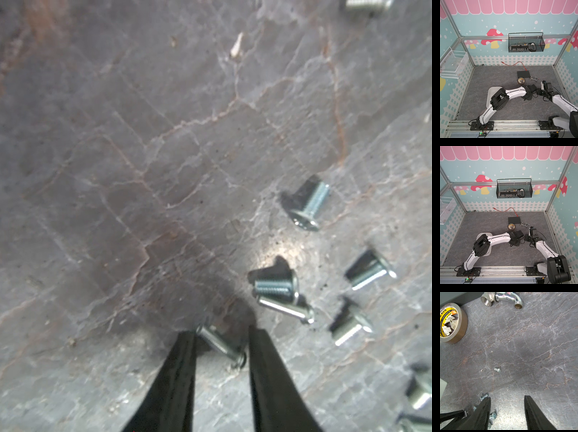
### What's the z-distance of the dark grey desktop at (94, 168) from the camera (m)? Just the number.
0.077

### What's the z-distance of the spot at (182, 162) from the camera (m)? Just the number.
0.079

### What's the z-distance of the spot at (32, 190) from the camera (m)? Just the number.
0.077

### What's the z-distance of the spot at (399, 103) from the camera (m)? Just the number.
0.082

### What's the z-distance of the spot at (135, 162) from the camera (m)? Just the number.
0.078

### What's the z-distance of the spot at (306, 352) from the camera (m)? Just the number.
0.104

